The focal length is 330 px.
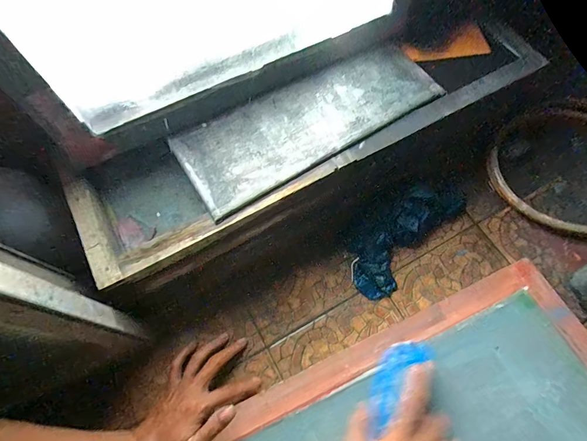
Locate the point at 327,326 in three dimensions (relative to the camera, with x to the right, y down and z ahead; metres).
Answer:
(0.051, 0.156, 0.491)

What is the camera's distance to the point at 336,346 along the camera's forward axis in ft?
1.574

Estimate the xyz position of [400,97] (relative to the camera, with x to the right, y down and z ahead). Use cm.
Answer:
(15.9, -18.4, 49.4)

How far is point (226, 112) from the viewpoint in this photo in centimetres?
46.6

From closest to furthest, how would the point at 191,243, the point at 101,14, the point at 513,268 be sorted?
the point at 101,14 → the point at 191,243 → the point at 513,268

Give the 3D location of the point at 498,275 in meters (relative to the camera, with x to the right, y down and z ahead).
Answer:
(0.306, 0.082, 0.497)

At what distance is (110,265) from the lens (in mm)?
393

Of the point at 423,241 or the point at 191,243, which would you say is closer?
the point at 191,243

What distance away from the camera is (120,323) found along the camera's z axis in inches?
15.39

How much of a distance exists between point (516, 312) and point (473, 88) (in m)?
0.334

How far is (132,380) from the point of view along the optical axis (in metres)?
0.454

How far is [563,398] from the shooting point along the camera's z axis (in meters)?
0.427

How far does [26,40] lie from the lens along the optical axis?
34.9 centimetres

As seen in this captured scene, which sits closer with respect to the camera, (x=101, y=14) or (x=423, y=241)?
(x=101, y=14)

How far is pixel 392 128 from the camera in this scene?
18.48 inches

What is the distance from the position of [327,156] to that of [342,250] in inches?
6.13

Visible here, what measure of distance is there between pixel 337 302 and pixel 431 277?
157 millimetres

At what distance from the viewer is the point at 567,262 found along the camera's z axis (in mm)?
537

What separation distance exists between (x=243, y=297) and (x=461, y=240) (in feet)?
1.203

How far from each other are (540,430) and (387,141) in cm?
41.4

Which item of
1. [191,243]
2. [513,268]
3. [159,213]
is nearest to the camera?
[191,243]

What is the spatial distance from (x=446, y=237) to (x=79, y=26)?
54.9 cm
